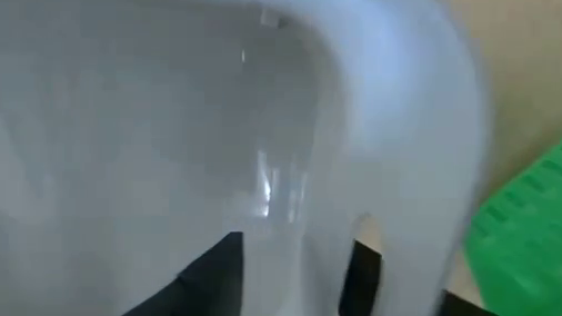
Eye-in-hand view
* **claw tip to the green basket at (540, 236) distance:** 6.7 cm
